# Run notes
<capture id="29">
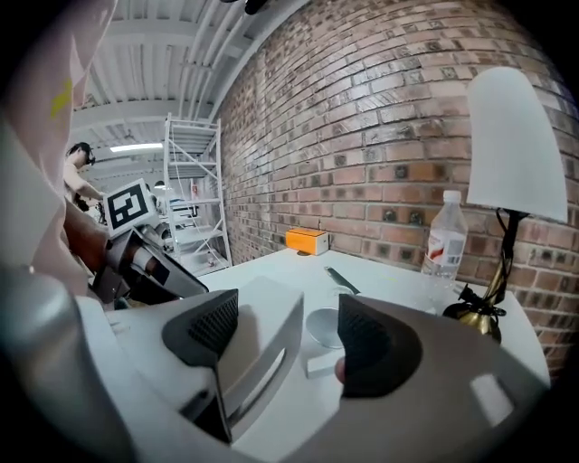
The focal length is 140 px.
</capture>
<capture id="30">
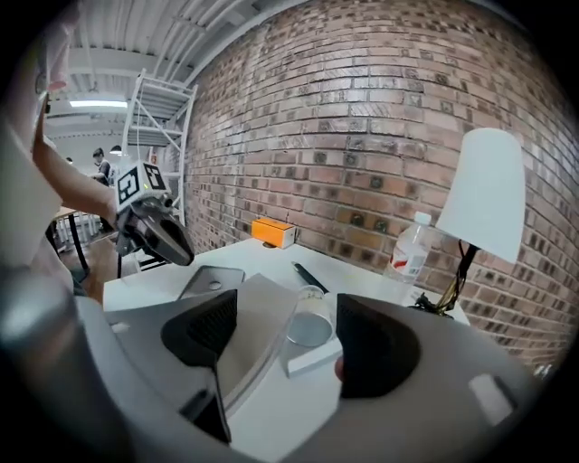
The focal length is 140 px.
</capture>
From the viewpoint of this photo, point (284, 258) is 439 millimetres away.
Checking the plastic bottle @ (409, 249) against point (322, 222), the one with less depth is the plastic bottle @ (409, 249).
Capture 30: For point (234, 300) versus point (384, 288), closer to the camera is point (234, 300).
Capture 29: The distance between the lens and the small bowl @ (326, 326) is 162 millimetres.
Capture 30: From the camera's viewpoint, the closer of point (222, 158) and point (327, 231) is point (327, 231).
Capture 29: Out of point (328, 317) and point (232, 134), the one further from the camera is point (232, 134).
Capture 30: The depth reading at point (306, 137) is 457 millimetres.
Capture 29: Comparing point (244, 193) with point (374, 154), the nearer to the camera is point (374, 154).
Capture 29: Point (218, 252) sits 2152 millimetres from the camera.
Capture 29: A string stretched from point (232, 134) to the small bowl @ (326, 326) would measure 1546 millimetres.
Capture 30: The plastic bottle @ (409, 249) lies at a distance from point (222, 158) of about 980 millimetres.
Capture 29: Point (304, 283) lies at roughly 334 millimetres from the camera.
